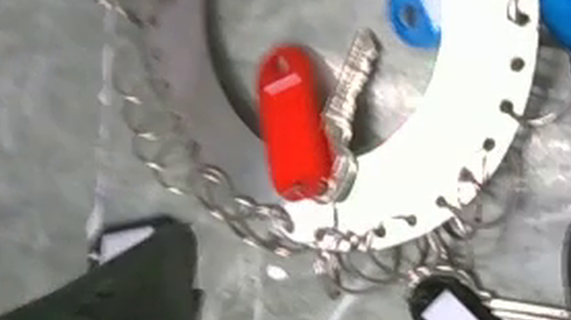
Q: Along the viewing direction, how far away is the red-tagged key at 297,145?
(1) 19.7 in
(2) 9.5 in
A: (2) 9.5 in
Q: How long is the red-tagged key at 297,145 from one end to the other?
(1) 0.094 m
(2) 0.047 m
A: (2) 0.047 m
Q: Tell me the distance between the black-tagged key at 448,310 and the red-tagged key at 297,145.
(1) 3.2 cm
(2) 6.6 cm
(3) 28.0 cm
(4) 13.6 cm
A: (2) 6.6 cm
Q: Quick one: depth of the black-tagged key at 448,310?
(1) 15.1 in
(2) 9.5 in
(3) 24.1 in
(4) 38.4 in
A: (2) 9.5 in
